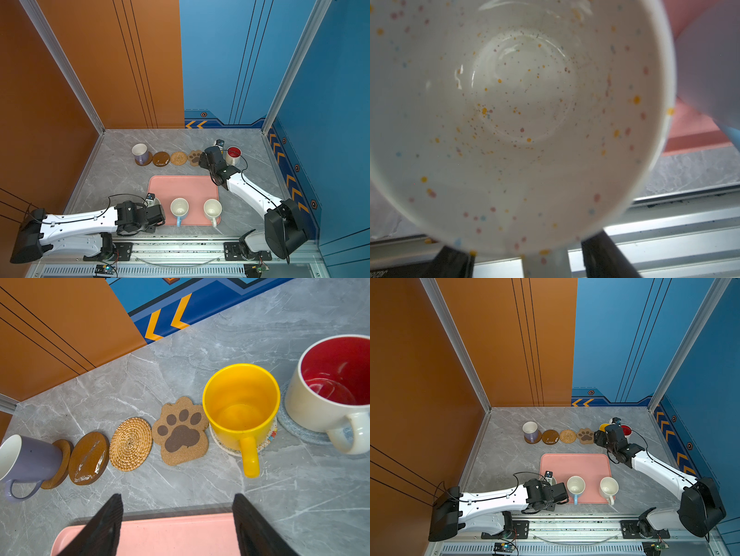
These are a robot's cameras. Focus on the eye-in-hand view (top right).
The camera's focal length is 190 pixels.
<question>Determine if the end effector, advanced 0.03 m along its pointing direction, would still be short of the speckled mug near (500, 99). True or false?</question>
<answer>True.</answer>
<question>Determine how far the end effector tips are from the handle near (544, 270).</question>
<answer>Approximately 2.9 cm.</answer>
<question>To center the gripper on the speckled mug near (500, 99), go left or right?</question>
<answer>Left.</answer>
